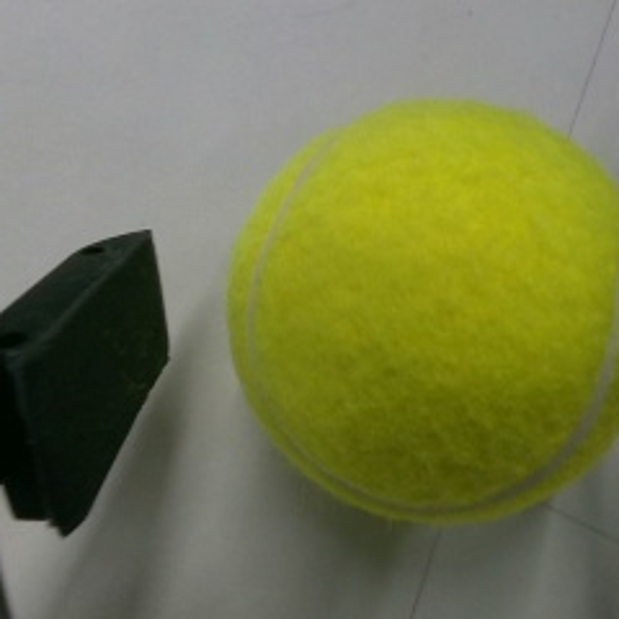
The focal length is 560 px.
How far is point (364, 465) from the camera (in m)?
0.07
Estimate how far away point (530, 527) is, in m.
0.12
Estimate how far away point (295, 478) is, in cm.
11.1
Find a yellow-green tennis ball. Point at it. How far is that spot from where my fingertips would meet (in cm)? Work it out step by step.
Where the fingertips would meet: pixel (385, 285), depth ≈ 10.8 cm
Yellow-green tennis ball: pixel (442, 290), depth ≈ 6.3 cm
Ahead = object depth - fingertip depth = 6.3 - 10.8 = -4.5 cm
Right of the fingertips ≈ 0.4 cm
Down from the fingertips ≈ 0.2 cm
Straight-line distance = √(ahead² + right² + down²) = √((-4.5)² + 0.4² + 0.2²) = 4.5 cm
